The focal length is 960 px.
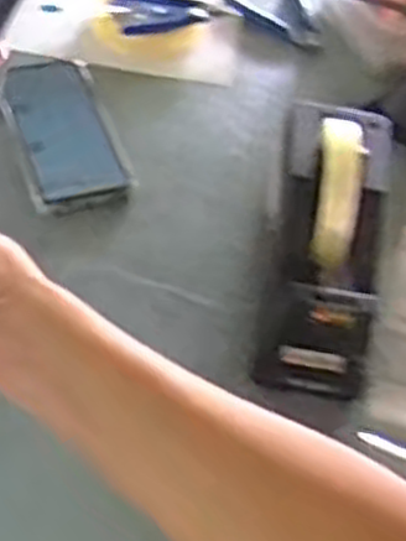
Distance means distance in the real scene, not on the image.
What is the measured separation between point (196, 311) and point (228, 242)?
0.224 feet

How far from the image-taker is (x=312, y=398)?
651mm

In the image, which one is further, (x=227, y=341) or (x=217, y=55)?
(x=217, y=55)

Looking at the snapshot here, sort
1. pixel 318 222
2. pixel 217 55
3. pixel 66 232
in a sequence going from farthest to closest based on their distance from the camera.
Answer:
pixel 217 55
pixel 66 232
pixel 318 222

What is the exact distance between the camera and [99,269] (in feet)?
2.35

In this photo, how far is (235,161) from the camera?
31.92 inches

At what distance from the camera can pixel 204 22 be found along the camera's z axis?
89.5 centimetres

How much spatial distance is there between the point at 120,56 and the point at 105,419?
0.52 meters

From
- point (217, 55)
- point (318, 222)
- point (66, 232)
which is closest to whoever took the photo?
point (318, 222)

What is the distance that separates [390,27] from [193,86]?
197 mm

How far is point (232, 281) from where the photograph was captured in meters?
0.71

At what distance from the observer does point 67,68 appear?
2.730 feet

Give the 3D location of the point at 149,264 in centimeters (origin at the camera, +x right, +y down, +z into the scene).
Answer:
(-4.0, -0.5, 72.5)

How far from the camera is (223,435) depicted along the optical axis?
41.6 centimetres

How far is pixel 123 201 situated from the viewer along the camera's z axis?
752mm

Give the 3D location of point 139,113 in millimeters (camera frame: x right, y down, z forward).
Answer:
(-54, -132, 801)

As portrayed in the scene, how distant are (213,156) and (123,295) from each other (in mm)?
166

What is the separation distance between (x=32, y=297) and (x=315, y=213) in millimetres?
264

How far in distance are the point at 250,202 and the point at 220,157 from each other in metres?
0.06

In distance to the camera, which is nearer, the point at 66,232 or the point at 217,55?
the point at 66,232

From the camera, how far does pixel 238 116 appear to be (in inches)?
33.42

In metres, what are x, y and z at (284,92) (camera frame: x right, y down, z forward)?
(0.074, -0.162, 0.863)
